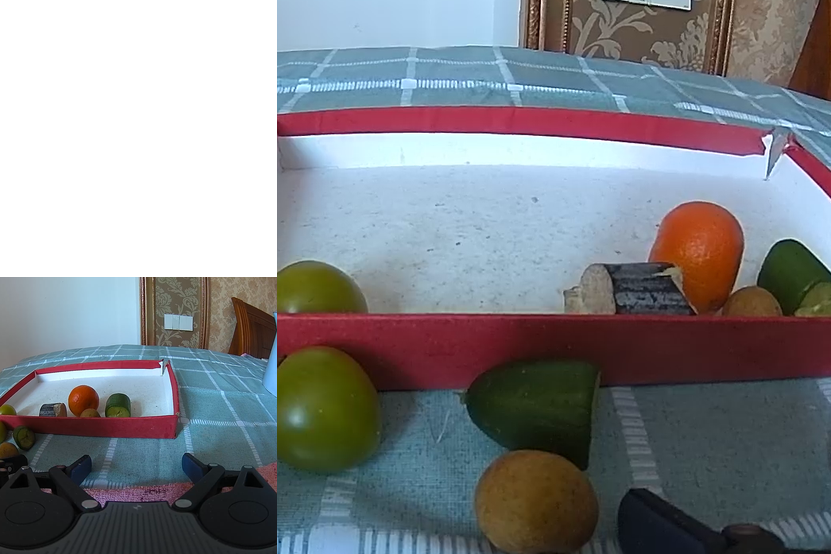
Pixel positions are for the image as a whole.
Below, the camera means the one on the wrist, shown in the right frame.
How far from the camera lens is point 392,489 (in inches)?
5.68

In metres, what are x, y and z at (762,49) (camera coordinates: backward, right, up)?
(-1.051, 0.422, 0.446)

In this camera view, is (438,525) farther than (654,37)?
No

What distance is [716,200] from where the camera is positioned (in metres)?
0.325

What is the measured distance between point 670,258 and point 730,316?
3.9cm

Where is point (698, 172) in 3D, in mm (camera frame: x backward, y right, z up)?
(-351, 89, 64)

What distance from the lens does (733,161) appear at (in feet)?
1.170

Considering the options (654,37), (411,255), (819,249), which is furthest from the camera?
(654,37)

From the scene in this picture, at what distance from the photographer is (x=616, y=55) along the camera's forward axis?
880 millimetres

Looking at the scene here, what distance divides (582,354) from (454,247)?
9.3cm

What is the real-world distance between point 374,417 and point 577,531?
5.9 cm

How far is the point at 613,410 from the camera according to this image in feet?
0.599

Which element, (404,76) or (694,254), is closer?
(694,254)

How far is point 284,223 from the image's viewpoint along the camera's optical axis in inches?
9.76

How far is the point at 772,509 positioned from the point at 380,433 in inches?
4.64

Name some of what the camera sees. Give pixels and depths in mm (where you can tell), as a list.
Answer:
- brown longan (751, 303)
- green tomato (314, 287): 163 mm
- red tray (545, 346): 170 mm

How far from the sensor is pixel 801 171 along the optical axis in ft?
1.110

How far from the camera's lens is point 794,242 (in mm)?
235
